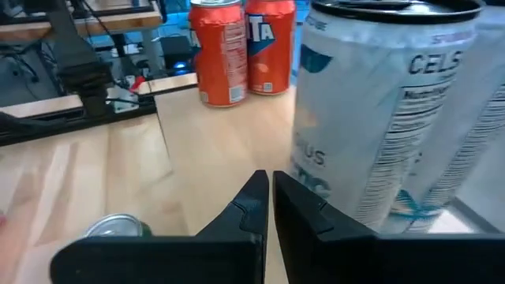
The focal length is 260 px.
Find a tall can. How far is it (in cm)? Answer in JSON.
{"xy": [216, 15], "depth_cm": 26.3}
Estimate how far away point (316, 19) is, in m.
0.095
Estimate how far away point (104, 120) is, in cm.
56.5
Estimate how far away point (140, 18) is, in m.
1.366
